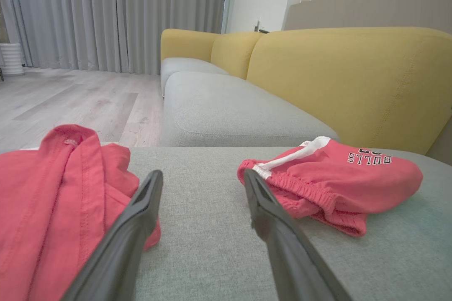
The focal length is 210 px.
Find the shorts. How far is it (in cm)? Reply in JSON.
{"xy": [331, 179], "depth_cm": 21.9}
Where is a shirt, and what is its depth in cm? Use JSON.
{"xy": [30, 208], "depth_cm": 12.7}
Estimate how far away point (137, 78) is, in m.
2.843
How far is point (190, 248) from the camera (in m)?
0.180
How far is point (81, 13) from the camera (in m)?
2.726
